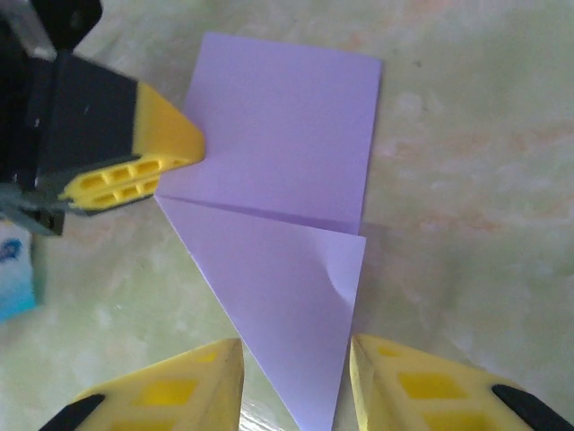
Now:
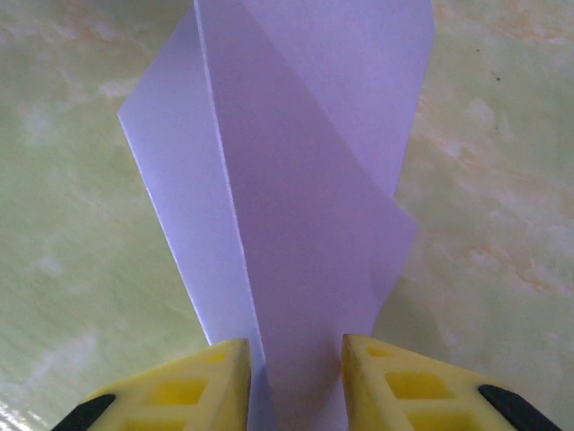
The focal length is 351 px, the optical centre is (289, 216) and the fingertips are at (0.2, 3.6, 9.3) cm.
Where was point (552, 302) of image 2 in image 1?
[510, 236]
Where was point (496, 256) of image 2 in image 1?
[445, 219]
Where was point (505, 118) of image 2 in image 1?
[433, 96]
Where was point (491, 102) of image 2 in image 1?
[416, 89]
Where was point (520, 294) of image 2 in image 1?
[474, 243]
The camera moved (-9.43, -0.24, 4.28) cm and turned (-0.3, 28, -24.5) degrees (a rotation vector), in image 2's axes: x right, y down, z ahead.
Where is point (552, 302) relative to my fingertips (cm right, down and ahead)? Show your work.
Match in image 1: (510, 236)
Lens distortion: small
With the camera's turn undone = (510, 236) rotated by (0.3, -28, 24.5) degrees = (296, 275)
Disparity in x = 296 - 552 = -256 px
Pixels from centre = 296 - 289 = 7 px
Depth = (focal length * move right - pixels from centre * move ahead) / disparity = (351 * (-9.43) - 7 * 4.28) / (-256) = (-3309.93 - 29.96) / (-256) = -3339.89 / (-256) = 13.0 cm
Right of the camera ~ 9.9 cm
Down from the camera ~ 3.2 cm
From the fingertips = (right, down, depth) - fingertips = (9.9, 3.2, 13.0) - (0.2, 3.6, 9.3) = (9.7, -0.4, 3.7) cm
Between the fingers? no
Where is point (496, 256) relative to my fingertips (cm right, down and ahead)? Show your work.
Match in image 1: (445, 219)
Lens distortion: small
With the camera's turn undone = (445, 219) rotated by (0.3, -28, 24.5) degrees = (256, 241)
Disparity in x = 256 - 496 = -240 px
Pixels from centre = 256 - 289 = -33 px
Depth = (focal length * move right - pixels from centre * move ahead) / disparity = (351 * (-9.43) - (-33) * 4.28) / (-240) = (-3309.93 - (-141.24)) / (-240) = -3168.69 / (-240) = 13.2 cm
Right of the camera = (x - centre x) * depth / focal length = (496 - 289) * 13.2 / 351 = 7.8 cm
Down from the camera = (y - centre y) * depth / focal length = (256 - 216) * 13.2 / 351 = 1.5 cm
From the fingertips = (right, down, depth) - fingertips = (7.8, 1.5, 13.2) - (0.2, 3.6, 9.3) = (7.6, -2.1, 3.9) cm
Between the fingers? no
